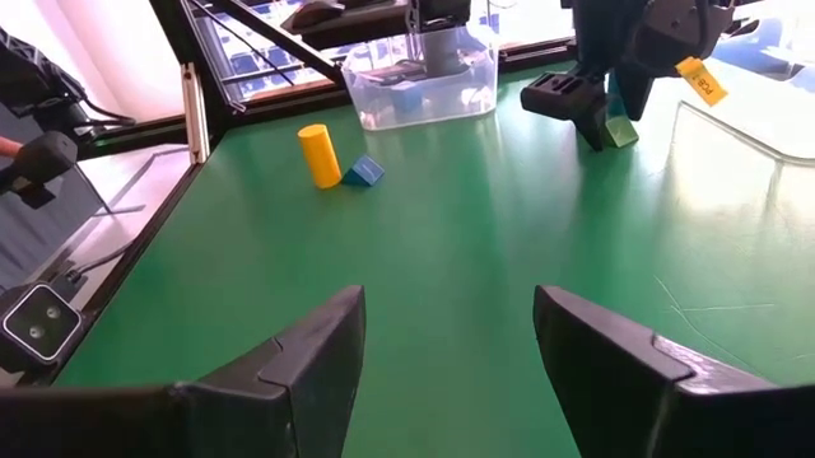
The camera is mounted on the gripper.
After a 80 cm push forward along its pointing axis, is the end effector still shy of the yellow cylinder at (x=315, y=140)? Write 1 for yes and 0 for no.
0
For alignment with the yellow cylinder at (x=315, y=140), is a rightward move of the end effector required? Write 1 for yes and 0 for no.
0
